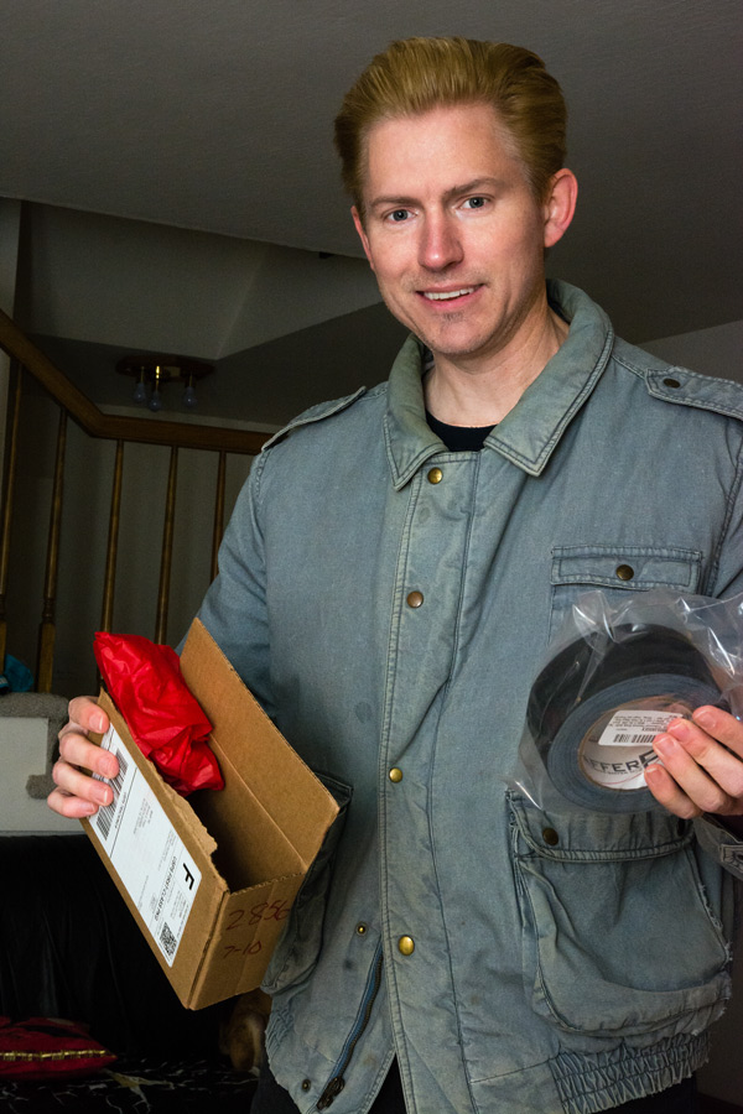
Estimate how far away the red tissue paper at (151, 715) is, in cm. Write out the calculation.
Endpoints: (105, 632), (185, 797)
Physical size ~ 15.9 cm
Size in pixels = sqrt((185 - 105)**2 + (797 - 632)**2) = 183 px
Focal length ~ 1060 px
Depth = focal length * physical size / size in pixels = 1060 * 15.9 / 183 = 92.1 cm
